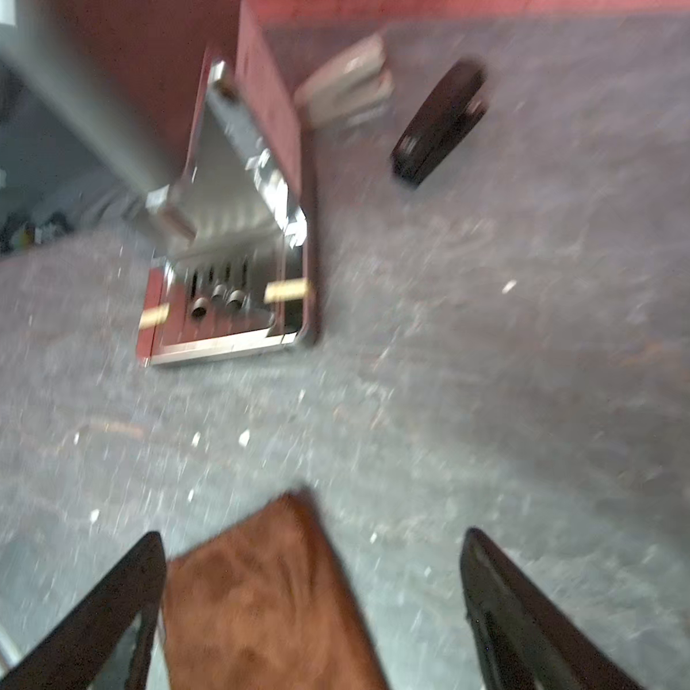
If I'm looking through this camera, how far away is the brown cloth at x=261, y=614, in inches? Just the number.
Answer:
10.6
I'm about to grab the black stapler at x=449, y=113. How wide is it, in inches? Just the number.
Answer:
1.9
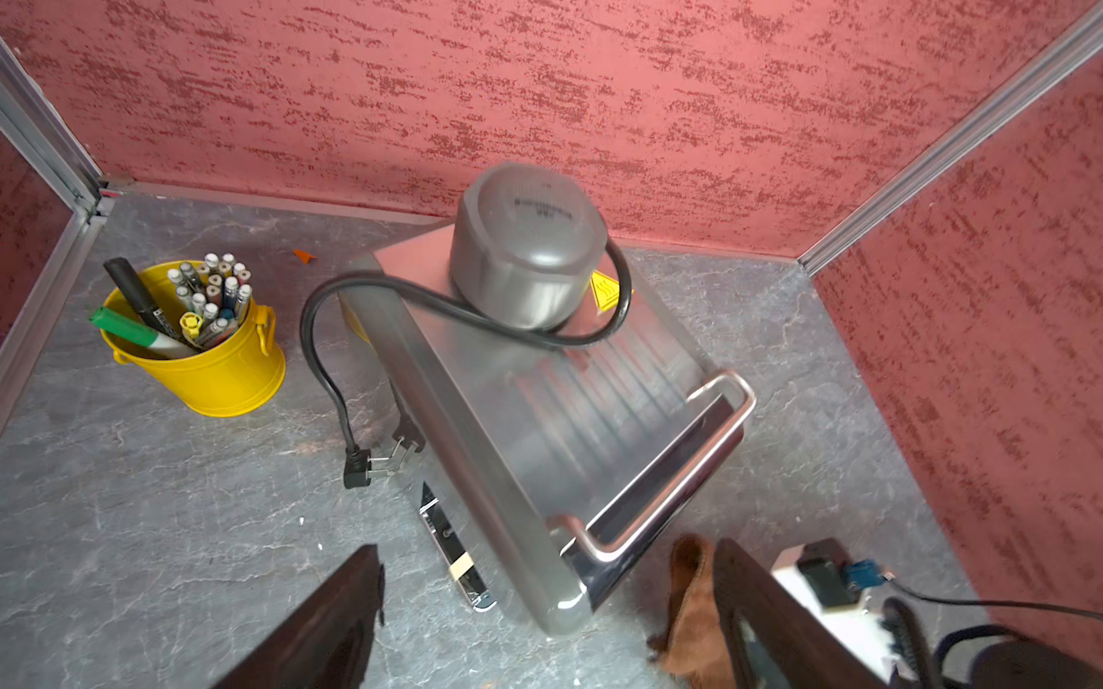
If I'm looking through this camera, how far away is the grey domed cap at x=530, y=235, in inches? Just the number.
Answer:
6.7
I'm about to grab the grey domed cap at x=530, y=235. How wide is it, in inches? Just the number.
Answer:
2.6
